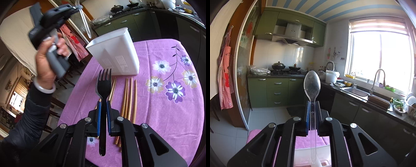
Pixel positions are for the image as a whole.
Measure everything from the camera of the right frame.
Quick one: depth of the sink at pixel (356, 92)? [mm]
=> Depth: 1143 millimeters.
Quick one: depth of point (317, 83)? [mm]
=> Depth: 153 millimeters.
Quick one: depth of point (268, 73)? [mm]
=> Depth: 1456 millimeters.
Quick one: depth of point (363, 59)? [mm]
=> Depth: 1282 millimeters.
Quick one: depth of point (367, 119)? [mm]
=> Depth: 633 millimeters.
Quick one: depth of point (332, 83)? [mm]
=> Depth: 1293 millimeters.
